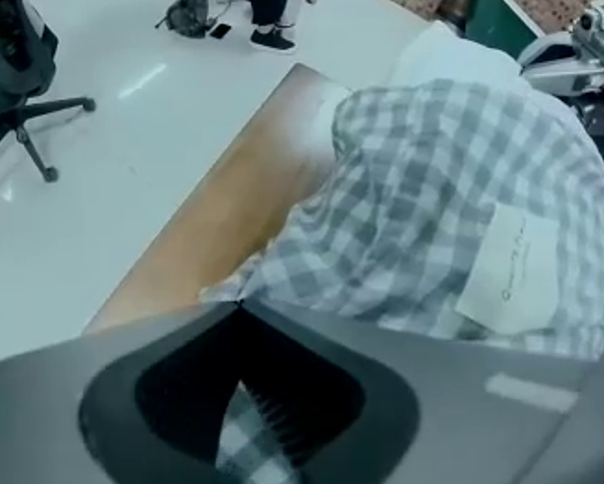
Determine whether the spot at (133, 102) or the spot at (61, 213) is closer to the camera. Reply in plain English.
The spot at (61, 213) is the nearer one.
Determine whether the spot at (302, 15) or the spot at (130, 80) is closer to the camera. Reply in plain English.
The spot at (130, 80) is the nearer one.
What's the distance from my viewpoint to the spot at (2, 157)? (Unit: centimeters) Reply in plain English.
Maybe 68.0 cm.
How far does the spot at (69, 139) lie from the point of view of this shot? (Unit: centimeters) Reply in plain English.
80.6 cm from the camera.
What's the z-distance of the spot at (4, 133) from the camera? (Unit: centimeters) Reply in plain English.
It's about 61.6 cm away.
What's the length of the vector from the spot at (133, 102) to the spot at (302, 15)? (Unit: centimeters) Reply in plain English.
Looks like 126.2 cm.
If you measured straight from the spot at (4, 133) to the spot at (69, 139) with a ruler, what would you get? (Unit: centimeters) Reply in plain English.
About 25.3 cm apart.
